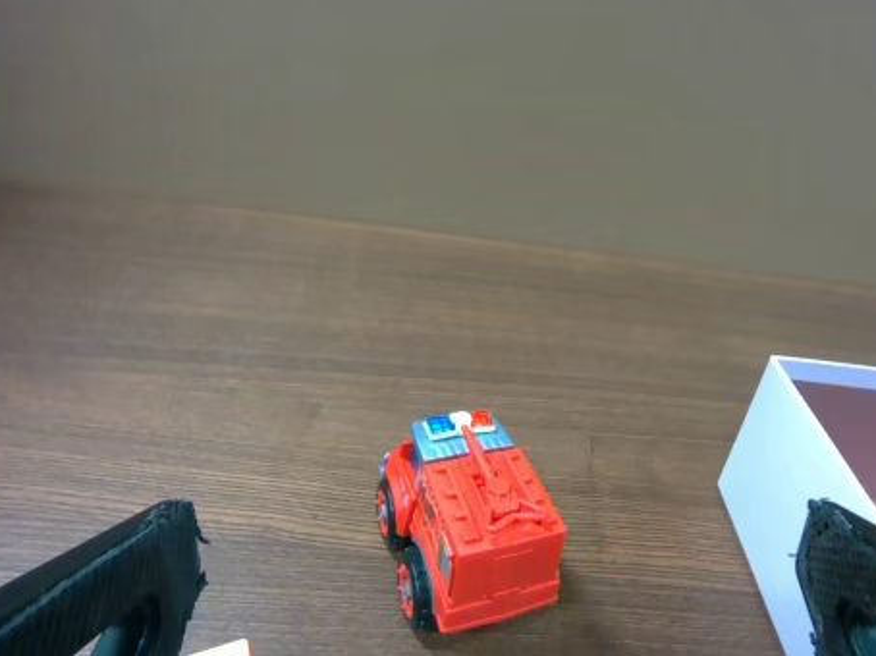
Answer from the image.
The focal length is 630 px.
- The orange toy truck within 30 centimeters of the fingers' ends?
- yes
